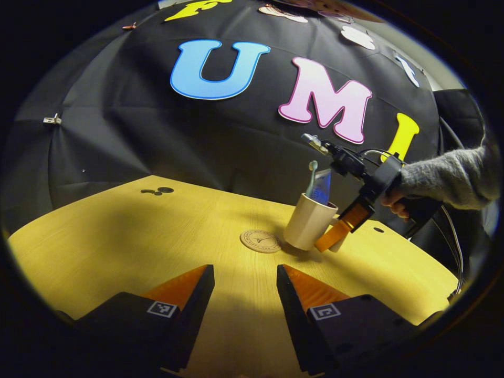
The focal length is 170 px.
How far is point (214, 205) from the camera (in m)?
0.453
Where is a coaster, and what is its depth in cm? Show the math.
Location: (261, 241)
Edge pixels: (239, 238), (282, 244)
Size in the image = sqrt((282 - 239)^2 + (244 - 238)^2) = 43 px
Real size ≈ 8.7 cm
Depth = focal length * real size / size in the image = 170 * 8.7 / 43 = 34.4 cm
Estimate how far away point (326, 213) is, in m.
0.259
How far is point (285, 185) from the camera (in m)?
0.594
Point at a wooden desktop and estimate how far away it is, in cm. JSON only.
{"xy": [123, 241], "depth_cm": 20.5}
